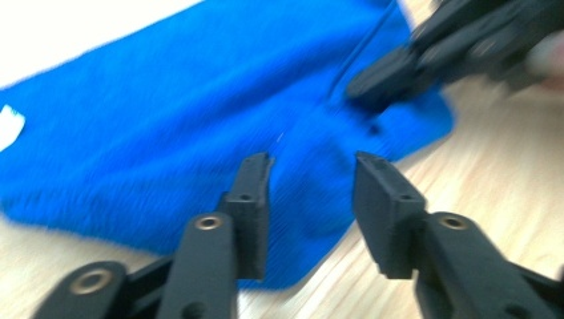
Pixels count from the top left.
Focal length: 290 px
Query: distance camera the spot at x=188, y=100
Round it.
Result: 7 in
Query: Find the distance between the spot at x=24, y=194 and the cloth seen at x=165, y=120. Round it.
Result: 3 in
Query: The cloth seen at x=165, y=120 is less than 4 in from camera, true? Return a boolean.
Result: False
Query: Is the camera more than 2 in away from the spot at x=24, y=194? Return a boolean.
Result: True
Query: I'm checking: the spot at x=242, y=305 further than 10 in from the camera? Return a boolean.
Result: False
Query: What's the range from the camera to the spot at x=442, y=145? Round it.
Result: 7 in
